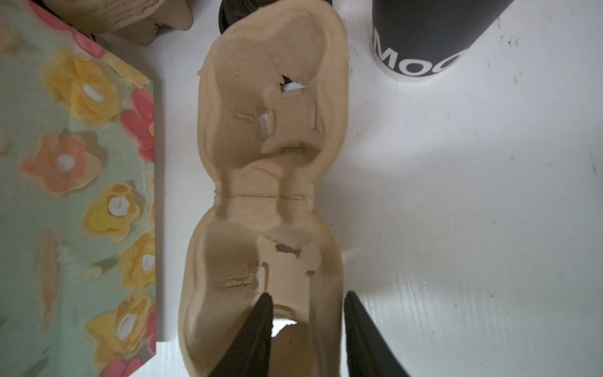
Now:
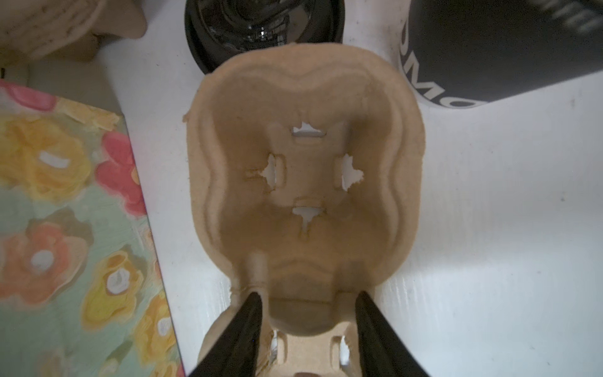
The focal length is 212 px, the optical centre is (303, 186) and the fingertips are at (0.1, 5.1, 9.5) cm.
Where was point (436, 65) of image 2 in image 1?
[391, 33]
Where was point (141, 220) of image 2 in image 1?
[149, 166]
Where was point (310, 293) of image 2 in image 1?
[264, 189]
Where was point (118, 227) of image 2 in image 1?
[128, 163]
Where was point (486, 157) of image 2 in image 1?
[444, 121]
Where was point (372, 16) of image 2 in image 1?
[354, 11]
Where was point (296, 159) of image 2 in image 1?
[283, 110]
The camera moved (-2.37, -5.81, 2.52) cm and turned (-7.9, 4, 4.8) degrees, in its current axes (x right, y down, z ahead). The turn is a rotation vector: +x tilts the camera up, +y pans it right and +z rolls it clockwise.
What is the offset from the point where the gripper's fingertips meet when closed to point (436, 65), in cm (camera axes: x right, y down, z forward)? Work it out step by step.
In image 1: (391, 33)
Lens distortion: small, but non-square pixels can throw off triangulation
Depth ≈ 9.1 cm
Right of the camera ≈ 5.7 cm
Down from the camera ≈ -4.9 cm
From the fingertips = (right, down, depth) - fingertips = (5.7, -4.9, 9.1) - (0.1, 5.1, 9.5) = (5.6, -10.0, -0.4) cm
Is that point where the fingertips would close? no
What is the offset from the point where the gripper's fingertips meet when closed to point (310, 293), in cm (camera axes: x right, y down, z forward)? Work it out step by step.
In image 1: (264, 189)
Lens distortion: small
Corrected for the turn = (264, 189) rotated by (7.9, -4, -4.8) degrees = (247, 163)
Parallax in y = 163 - 293 = -130 px
Pixels from centre = 163 - 186 = -23 px
Depth = (focal length · move down - pixels from centre · move ahead) / parallax = (212 · (-5.81) - (-23) · 2.52) / (-130) = (-1231.72 - (-57.96)) / (-130) = -1173.76 / (-130) = 9.0 cm
Right of the camera ≈ 0.3 cm
Down from the camera ≈ 4.3 cm
From the fingertips = (right, down, depth) - fingertips = (0.3, 4.3, 9.0) - (0.1, 5.1, 9.5) = (0.2, -0.8, -0.5) cm
Is that point where the fingertips would close? yes
